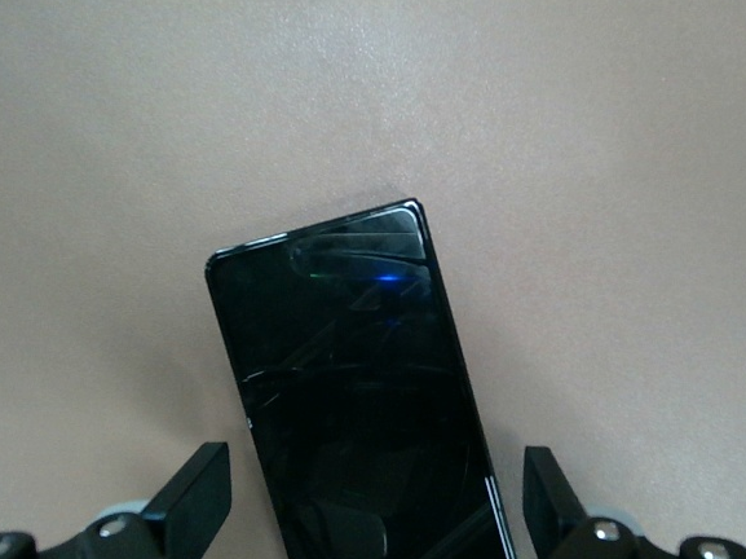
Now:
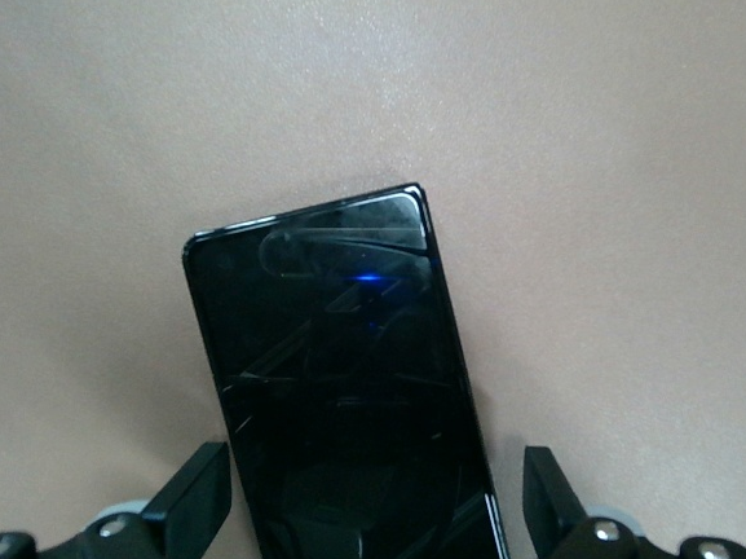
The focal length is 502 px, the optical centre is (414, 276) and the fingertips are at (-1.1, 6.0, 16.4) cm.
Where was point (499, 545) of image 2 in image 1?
[502, 531]
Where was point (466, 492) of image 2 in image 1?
[471, 481]
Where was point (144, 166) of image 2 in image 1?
[168, 191]
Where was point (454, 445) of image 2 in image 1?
[459, 437]
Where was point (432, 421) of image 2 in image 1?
[435, 416]
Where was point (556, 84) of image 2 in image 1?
[543, 101]
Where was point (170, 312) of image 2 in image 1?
[195, 322]
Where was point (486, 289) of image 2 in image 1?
[484, 293]
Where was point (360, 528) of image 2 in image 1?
[380, 513]
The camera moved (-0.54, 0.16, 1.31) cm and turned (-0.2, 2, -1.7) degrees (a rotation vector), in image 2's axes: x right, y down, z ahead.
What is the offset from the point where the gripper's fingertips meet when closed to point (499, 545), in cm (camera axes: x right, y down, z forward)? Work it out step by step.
In image 1: (502, 531)
Lens distortion: small
With the camera's turn undone = (502, 531) rotated by (0.2, -2, 1.7) degrees = (476, 530)
Disparity in x = 476 - 499 = -23 px
Pixels from centre = 476 - 414 = 62 px
Depth = (focal length × move right - pixels from centre × move ahead) / disparity = (502 × (-0.54) - 62 × 1.31) / (-23) = (-271.08 - 81.22) / (-23) = -352.3 / (-23) = 15.3 cm
Right of the camera = (x - centre x) × depth / focal length = (499 - 414) × 15.3 / 502 = 2.6 cm
Down from the camera = (y - centre y) × depth / focal length = (545 - 276) × 15.3 / 502 = 8.2 cm
From the fingertips = (right, down, depth) - fingertips = (2.6, 8.2, 15.3) - (-1.1, 6.0, 16.4) = (3.7, 2.2, -1.1) cm
Between the fingers? no
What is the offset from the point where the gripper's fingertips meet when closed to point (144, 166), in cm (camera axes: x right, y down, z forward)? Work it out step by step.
In image 1: (168, 191)
Lens distortion: small
With the camera's turn undone = (168, 191) rotated by (0.2, -2, 1.7) degrees = (148, 180)
Disparity in y = 180 - 166 = 14 px
Pixels from centre = 180 - 276 = -96 px
Depth = (focal length × move down - pixels from centre × move ahead) / disparity = (502 × 0.16 - (-96) × 1.31) / 14 = (80.32 - (-125.76)) / 14 = 206.08 / 14 = 14.7 cm
Right of the camera = (x - centre x) × depth / focal length = (144 - 414) × 14.7 / 502 = -7.9 cm
Down from the camera = (y - centre y) × depth / focal length = (166 - 276) × 14.7 / 502 = -3.2 cm
From the fingertips = (right, down, depth) - fingertips = (-7.9, -3.2, 14.7) - (-1.1, 6.0, 16.4) = (-6.8, -9.2, -1.7) cm
Between the fingers? no
